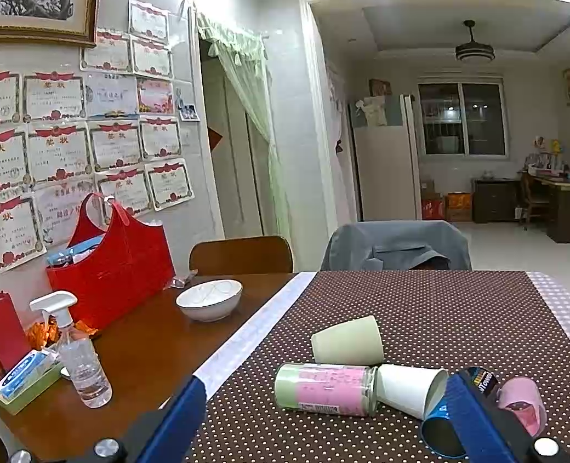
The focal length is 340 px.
Tell me how far into the scene the spray bottle seen at (x=80, y=359) sits, measured from the camera. [meters]
=> 0.478
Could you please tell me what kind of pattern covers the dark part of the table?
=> Small light dots
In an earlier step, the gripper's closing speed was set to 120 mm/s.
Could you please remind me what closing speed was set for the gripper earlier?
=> 120 mm/s
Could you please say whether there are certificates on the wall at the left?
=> Yes, there are several certificates on the wall at the left.
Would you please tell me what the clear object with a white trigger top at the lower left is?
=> A spray bottle
